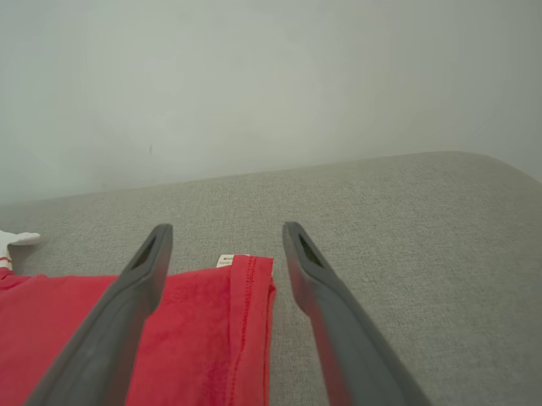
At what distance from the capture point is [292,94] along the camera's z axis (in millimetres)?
445

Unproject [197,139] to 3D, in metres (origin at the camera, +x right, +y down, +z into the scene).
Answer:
(-0.129, -0.111, 0.473)

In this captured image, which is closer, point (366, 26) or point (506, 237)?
point (506, 237)

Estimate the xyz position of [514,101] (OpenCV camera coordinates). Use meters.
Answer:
(0.396, -0.166, 0.483)

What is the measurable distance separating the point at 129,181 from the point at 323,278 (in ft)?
1.686

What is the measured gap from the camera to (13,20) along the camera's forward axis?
0.336 meters

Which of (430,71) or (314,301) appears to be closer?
(314,301)

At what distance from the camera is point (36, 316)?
0.590 feet

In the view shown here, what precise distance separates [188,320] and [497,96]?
572 millimetres

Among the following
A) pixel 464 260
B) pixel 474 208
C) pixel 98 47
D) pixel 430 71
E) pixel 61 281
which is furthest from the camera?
pixel 430 71

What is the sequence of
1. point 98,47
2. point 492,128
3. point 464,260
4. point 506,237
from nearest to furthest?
point 464,260, point 506,237, point 98,47, point 492,128

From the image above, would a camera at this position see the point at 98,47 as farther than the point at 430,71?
No

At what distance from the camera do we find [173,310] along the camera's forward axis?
186 mm

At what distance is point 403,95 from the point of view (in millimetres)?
463

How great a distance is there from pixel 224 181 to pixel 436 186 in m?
0.238

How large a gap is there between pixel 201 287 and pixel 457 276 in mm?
187

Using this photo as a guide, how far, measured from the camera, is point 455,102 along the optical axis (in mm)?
479

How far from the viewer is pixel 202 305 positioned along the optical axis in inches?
7.38

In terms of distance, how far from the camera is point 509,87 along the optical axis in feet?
1.536

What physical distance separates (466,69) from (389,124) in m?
0.130

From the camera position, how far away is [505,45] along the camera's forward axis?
1.413 ft

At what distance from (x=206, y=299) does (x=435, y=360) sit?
14.4 cm

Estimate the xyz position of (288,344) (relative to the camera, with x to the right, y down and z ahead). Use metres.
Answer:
(0.011, 0.089, 0.176)
